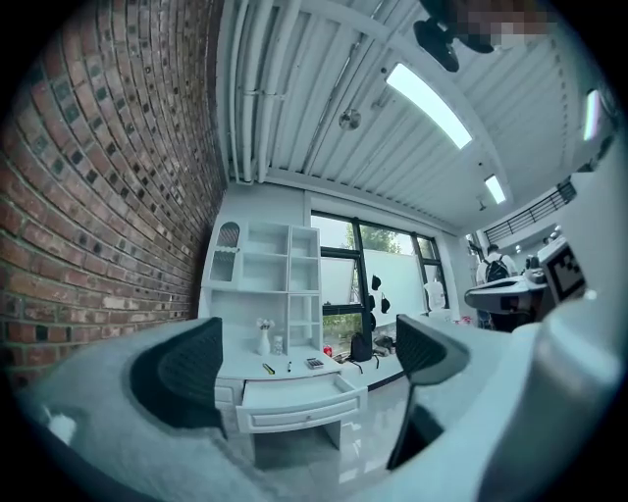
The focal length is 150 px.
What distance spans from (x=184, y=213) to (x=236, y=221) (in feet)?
1.50

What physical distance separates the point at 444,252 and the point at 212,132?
4.82 m

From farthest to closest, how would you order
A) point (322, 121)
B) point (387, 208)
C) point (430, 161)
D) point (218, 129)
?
1. point (387, 208)
2. point (430, 161)
3. point (322, 121)
4. point (218, 129)

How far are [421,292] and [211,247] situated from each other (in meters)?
3.60

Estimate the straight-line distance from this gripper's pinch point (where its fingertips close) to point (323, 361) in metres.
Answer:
1.08

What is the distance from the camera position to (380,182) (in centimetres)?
216.2

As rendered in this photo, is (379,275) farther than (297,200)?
Yes

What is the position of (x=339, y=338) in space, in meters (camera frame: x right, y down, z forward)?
(0.367, 1.299, 1.893)

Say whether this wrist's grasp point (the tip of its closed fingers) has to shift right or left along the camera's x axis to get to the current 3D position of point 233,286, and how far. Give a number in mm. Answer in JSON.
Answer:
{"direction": "left", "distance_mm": 628}

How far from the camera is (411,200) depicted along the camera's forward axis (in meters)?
2.51

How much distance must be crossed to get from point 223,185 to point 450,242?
5.15 m

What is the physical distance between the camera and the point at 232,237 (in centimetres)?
117.7

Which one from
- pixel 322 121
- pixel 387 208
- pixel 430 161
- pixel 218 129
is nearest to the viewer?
pixel 218 129

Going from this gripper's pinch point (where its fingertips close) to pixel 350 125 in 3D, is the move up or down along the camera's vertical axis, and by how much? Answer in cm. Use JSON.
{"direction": "up", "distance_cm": 106.4}

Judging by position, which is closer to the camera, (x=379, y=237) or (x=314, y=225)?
(x=314, y=225)

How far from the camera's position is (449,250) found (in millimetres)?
3032

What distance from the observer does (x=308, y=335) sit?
1373mm

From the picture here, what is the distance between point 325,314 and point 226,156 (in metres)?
2.24

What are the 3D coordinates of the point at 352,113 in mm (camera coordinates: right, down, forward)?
(318, -1080, 924)

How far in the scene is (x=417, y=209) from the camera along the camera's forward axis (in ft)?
9.06

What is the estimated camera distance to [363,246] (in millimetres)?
2494

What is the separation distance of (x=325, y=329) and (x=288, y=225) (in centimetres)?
148.2

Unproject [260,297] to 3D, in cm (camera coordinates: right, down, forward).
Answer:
(-51.8, 49.4, 137.3)

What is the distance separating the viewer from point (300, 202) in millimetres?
1976

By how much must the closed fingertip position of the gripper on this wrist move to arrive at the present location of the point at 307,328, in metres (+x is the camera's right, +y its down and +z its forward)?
(-0.064, 0.782, 1.292)

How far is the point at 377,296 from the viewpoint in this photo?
222.7cm

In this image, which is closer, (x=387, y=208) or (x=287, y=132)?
(x=287, y=132)
